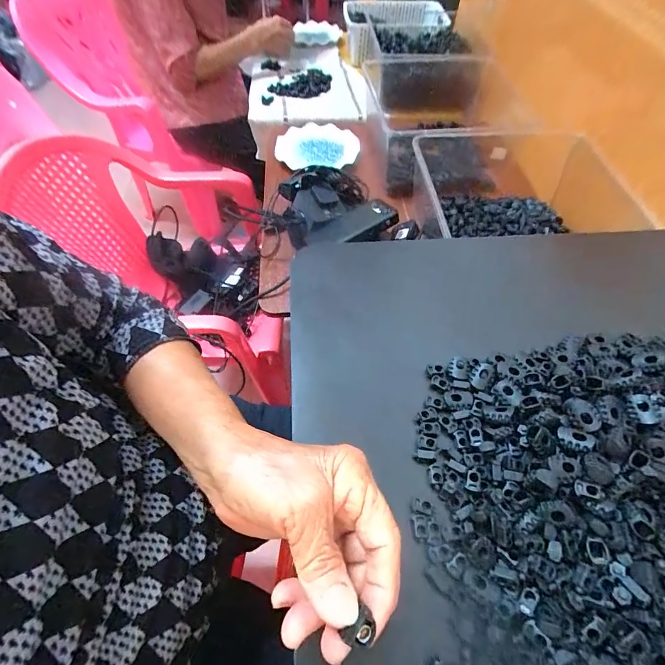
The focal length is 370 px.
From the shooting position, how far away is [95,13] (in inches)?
45.42

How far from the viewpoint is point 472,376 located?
11.48 inches

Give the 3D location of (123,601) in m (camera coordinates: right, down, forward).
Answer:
(-0.134, 0.172, 0.234)

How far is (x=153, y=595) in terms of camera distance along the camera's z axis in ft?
0.804

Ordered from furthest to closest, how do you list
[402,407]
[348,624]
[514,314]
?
[402,407] → [514,314] → [348,624]

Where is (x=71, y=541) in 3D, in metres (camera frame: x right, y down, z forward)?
(-0.151, 0.121, 0.211)

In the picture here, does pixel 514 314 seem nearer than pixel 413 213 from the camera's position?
Yes

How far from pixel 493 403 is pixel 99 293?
0.312 meters

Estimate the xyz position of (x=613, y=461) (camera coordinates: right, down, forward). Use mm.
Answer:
(185, 85, 241)

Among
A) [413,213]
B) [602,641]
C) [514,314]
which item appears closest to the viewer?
[602,641]

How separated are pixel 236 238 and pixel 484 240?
791 mm

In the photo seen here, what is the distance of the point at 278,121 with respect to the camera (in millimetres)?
1022

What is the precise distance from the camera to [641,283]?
15.61 inches

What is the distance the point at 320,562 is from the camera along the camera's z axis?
0.584ft

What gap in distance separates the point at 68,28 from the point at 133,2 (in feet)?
1.318

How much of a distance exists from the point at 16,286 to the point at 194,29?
44.95 inches

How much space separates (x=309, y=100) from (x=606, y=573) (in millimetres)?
1252

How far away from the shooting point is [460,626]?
0.696ft

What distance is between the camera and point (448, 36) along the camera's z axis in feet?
3.880

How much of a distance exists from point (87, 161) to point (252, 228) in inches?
15.13

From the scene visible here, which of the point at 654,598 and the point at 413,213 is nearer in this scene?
the point at 654,598

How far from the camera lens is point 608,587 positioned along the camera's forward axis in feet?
0.672

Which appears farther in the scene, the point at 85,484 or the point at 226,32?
the point at 226,32
